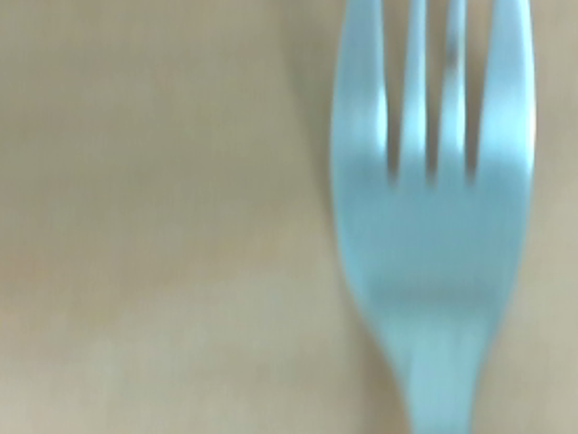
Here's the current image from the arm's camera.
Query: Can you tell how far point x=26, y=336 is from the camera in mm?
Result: 180
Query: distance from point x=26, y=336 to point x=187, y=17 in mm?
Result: 51
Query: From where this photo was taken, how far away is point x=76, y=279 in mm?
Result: 181
